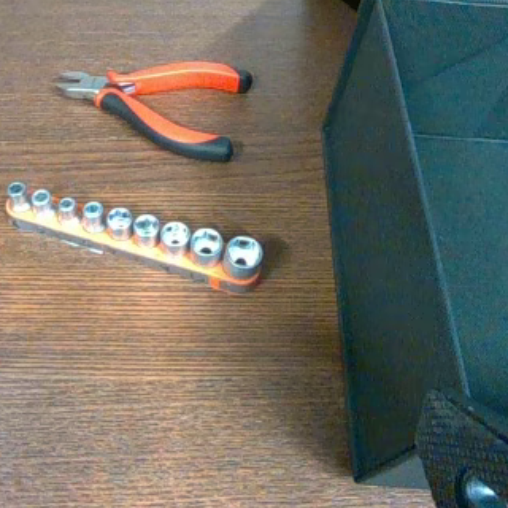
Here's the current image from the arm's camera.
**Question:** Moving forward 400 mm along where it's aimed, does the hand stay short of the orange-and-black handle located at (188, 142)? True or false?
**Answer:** False

